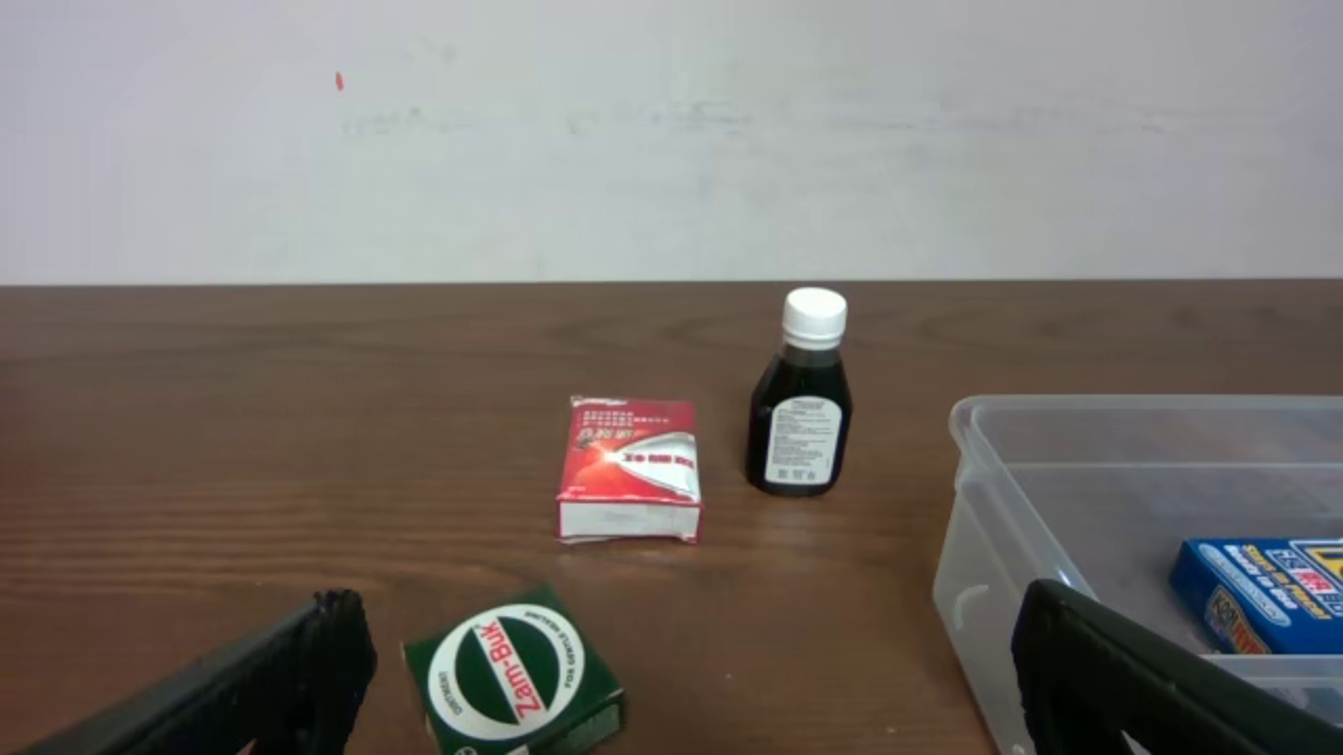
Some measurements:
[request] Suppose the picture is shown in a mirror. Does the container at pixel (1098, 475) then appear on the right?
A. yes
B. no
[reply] B
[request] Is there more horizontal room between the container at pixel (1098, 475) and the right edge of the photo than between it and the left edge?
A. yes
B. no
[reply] B
